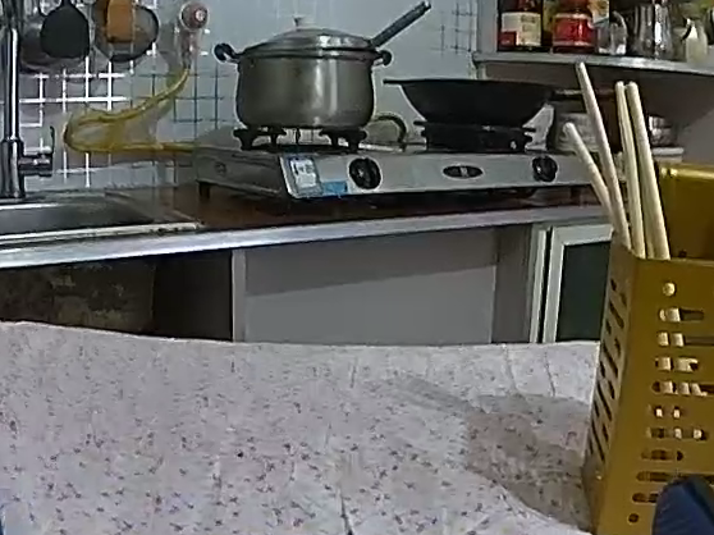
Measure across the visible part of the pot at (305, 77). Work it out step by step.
True size ≈ 17.8 cm
Edges: (322, 28), (337, 131)
Apparent size = √((337 - 322)² + (131 - 28)²) = 104 px
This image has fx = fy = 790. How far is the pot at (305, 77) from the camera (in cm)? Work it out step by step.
Distance from the camera = focal length × true size / apparent size = 790 × 17.8 / 104 = 135.2 cm
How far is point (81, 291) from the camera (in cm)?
105.6
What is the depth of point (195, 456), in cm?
39.6
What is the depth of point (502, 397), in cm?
48.8
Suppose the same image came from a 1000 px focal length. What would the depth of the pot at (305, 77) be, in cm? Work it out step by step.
Distance from the camera = focal length × true size / apparent size = 1000 × 17.8 / 104 = 171.2 cm
